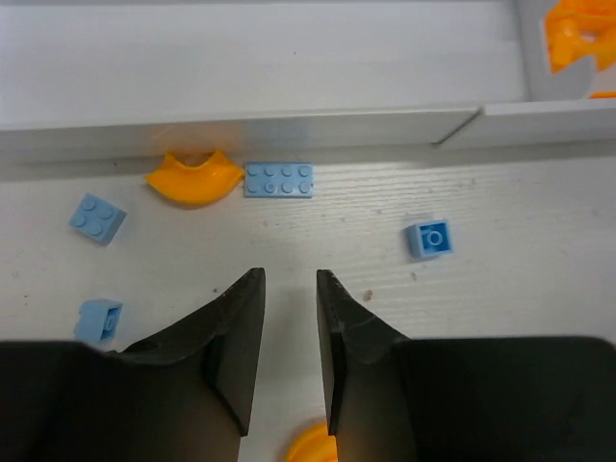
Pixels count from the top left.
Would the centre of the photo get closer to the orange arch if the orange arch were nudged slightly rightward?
yes
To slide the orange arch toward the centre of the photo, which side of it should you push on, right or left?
left
